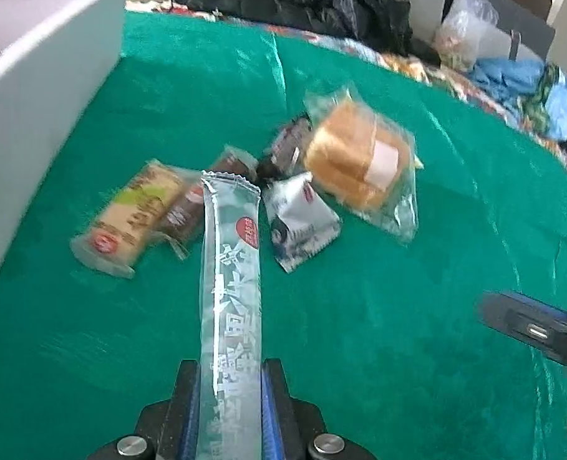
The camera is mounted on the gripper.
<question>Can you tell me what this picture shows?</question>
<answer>A gripper holds a long, clear-wrapped packet with white lettering above a green surface where several other small wrapped items are lying.</answer>
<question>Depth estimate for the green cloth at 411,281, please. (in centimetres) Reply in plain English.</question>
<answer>It's roughly 27.0 centimeters from the lens.</answer>
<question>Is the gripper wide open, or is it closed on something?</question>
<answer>Closed on a long packet</answer>
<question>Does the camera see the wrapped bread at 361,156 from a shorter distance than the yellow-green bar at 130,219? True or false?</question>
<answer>False</answer>
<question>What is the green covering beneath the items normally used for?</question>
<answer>Covering a table or surface</answer>
